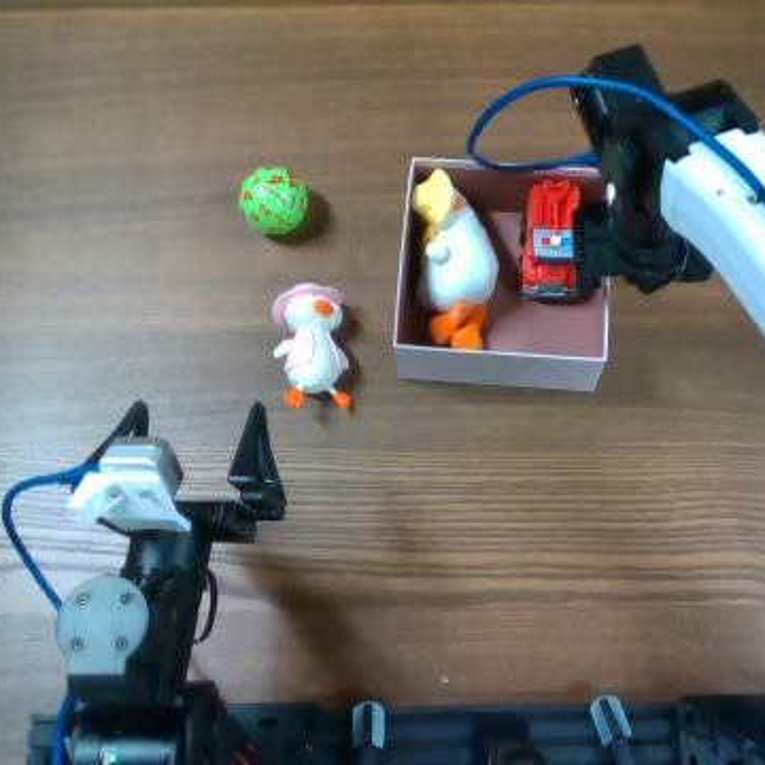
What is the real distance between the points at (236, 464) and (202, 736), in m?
0.187
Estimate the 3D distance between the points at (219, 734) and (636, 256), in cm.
47.3
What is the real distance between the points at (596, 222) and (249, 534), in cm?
36.7
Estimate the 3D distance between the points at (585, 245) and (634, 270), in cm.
4.5
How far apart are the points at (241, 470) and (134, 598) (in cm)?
12.5
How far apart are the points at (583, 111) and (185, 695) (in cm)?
49.7
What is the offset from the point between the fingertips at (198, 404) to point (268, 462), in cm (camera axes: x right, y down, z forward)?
5.7, 4.3, -1.5
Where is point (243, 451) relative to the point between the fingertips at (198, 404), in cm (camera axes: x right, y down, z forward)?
4.6, 3.3, -5.0
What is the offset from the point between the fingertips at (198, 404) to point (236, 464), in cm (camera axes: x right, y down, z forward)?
4.3, 4.1, -5.9
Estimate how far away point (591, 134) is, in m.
0.714
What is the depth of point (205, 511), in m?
0.680
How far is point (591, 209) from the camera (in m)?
0.793
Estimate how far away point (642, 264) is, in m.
0.771
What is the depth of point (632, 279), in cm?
78.8
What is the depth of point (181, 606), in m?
0.672
